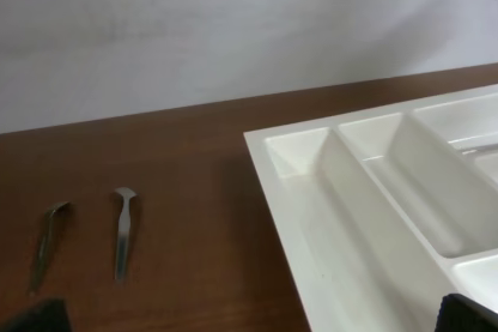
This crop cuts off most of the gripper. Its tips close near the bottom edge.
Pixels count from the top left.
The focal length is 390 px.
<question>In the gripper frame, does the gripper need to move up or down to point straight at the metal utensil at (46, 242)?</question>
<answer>down</answer>
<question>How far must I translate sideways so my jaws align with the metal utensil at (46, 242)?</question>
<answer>left 20 centimeters</answer>
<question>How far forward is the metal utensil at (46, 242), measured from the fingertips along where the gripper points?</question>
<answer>roughly 24 centimeters</answer>
